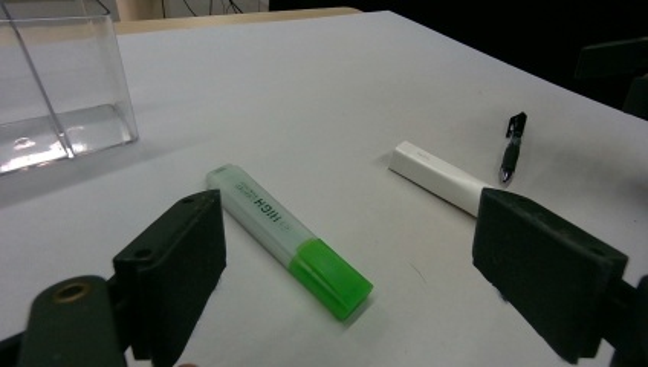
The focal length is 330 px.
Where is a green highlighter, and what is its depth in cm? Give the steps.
Pixel: (315, 265)
Opposite edges: (270, 253), (300, 222)
Size in the image = √((300 - 270)² + (253 - 222)²) = 43 px
Actual size ≈ 2.3 cm
Depth = focal length × actual size / size in the image = 330 × 2.3 / 43 = 17.7 cm
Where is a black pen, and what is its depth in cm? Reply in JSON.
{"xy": [518, 120], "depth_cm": 35.2}
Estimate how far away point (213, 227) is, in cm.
8.8
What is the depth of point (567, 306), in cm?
6.9
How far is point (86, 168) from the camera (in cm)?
20.8
